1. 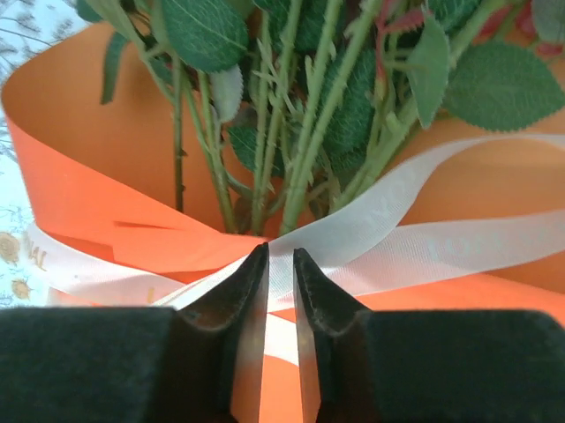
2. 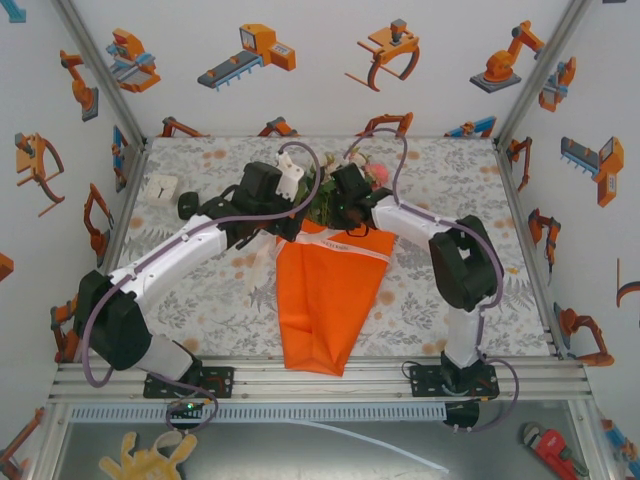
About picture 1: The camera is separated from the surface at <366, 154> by 13.3 centimetres.
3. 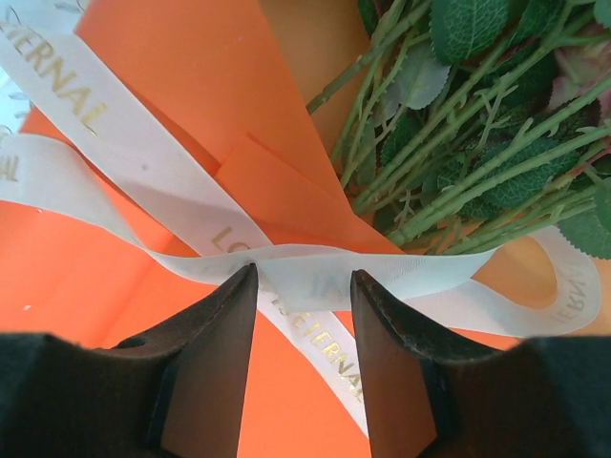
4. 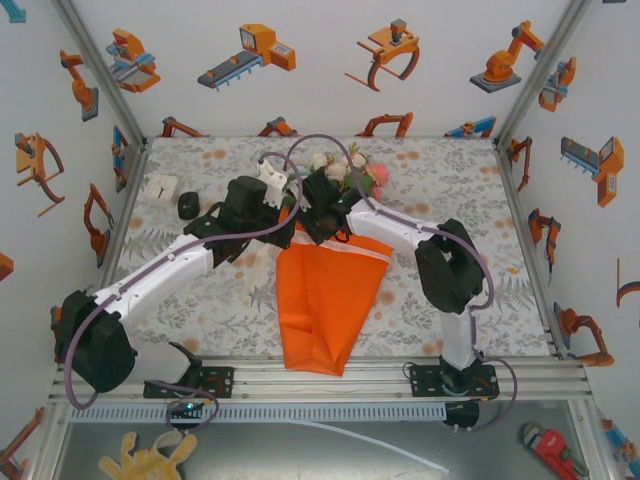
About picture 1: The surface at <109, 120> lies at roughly 19.5 centimetres from the camera.
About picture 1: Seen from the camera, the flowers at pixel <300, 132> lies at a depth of 14.7 centimetres.
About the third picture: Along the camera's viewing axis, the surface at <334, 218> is 14.8 centimetres out.
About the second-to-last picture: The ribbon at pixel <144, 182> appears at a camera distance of 12.4 centimetres.
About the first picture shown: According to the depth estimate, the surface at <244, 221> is 17.5 centimetres from the camera.
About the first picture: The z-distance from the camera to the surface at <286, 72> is 14.2 centimetres.
